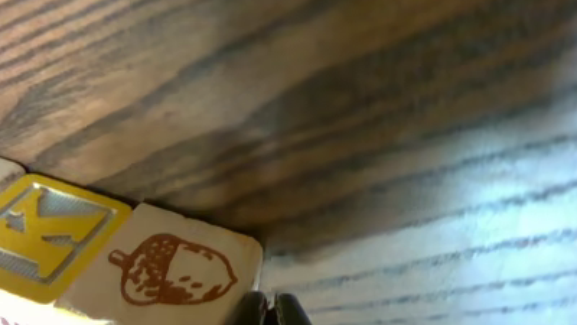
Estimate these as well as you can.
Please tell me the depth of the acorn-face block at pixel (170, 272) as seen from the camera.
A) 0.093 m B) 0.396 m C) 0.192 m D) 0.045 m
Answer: A)
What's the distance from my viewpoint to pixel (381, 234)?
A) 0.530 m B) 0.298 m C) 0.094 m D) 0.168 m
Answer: C)
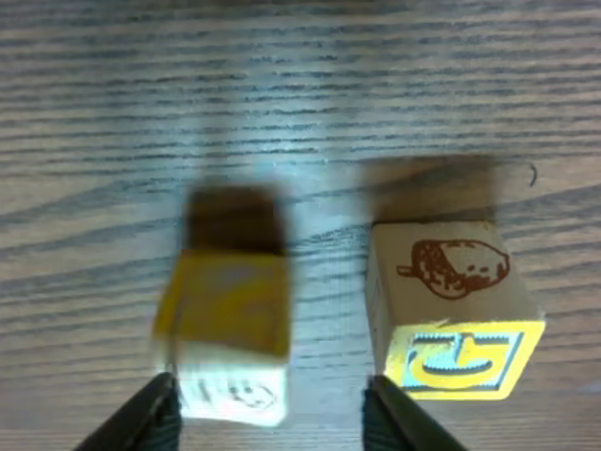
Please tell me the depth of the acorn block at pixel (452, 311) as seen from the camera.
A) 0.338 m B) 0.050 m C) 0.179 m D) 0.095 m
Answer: D)
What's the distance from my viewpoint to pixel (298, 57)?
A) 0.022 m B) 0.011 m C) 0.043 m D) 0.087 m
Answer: D)
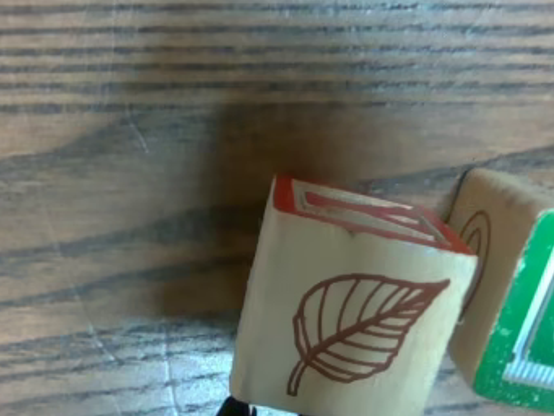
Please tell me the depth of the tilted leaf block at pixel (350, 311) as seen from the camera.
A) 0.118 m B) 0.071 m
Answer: B)
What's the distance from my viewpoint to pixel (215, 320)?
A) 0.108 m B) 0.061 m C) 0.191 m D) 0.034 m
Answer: A)
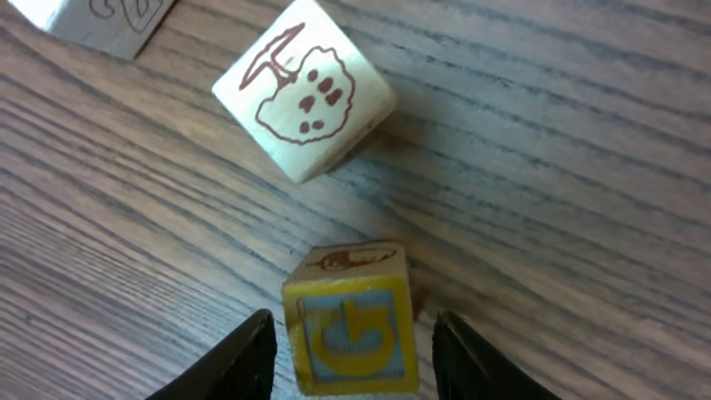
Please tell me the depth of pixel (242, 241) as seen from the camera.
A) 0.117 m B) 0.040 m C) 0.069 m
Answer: A)
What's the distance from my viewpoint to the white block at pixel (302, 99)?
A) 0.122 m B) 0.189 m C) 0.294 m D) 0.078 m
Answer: D)
